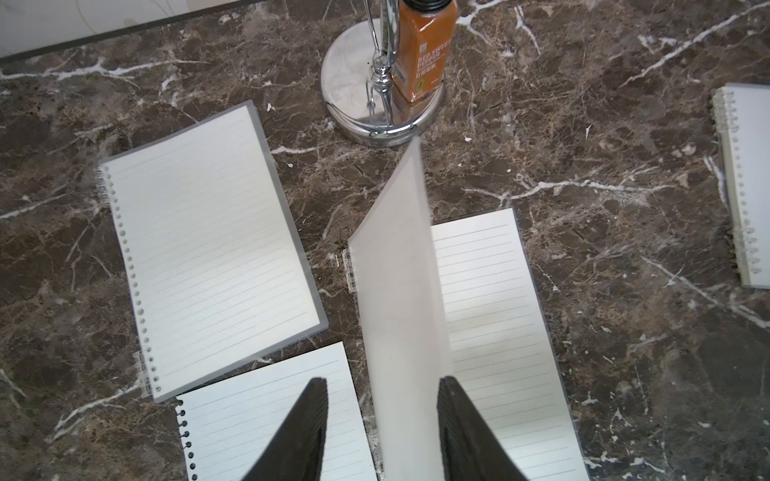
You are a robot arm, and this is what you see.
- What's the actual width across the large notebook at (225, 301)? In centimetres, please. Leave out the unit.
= 18.7
